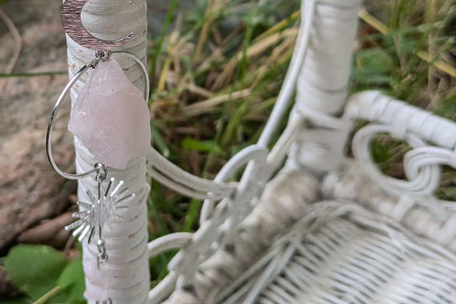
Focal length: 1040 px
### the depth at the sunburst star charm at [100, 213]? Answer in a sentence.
The depth of the sunburst star charm at [100, 213] is 35.7 centimeters.

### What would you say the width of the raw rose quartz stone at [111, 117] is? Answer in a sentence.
The breadth of the raw rose quartz stone at [111, 117] is about 2.5 centimeters.

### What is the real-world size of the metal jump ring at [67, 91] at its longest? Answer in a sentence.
Judging from the image, the metal jump ring at [67, 91] is about 4.4 centimeters long.

